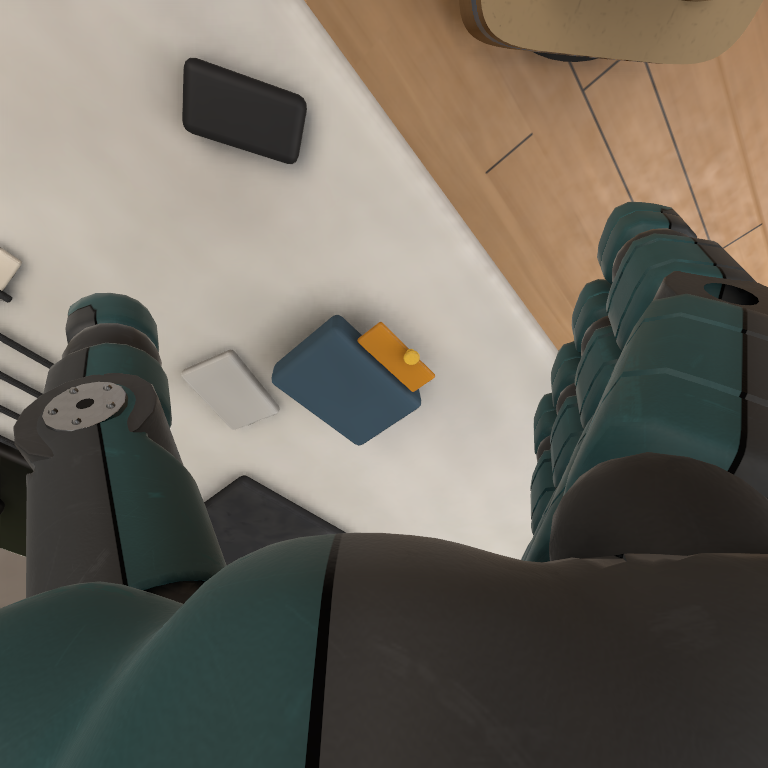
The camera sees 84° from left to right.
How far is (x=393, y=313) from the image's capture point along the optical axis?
0.460 meters

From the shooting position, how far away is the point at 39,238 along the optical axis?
38.9 centimetres

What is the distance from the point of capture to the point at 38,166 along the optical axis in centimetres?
35.3

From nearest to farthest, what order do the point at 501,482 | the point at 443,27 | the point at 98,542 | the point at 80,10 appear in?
the point at 98,542
the point at 80,10
the point at 501,482
the point at 443,27

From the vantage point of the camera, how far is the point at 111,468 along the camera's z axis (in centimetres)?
9.2

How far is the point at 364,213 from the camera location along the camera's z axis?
0.393 m

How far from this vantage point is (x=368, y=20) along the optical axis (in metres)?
0.874

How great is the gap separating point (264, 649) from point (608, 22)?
104.5 centimetres

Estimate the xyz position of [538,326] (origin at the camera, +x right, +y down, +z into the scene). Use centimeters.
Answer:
(17.9, -6.7, 49.6)

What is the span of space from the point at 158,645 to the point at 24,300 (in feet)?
1.734

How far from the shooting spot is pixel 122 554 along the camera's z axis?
0.255 ft

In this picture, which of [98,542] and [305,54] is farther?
[305,54]

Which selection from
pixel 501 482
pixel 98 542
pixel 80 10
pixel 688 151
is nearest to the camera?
pixel 98 542

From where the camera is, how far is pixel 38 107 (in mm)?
329

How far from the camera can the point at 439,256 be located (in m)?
0.423

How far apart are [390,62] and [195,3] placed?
0.767 metres

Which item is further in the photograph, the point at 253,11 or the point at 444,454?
the point at 444,454

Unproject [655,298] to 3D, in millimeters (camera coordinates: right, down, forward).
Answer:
(61, -19, 96)

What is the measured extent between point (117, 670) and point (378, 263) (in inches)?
16.21

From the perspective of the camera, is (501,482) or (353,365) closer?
(353,365)

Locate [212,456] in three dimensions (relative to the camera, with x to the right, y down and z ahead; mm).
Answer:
(-231, 98, 577)

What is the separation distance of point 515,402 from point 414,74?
31.66 inches

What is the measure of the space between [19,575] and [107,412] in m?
1.424
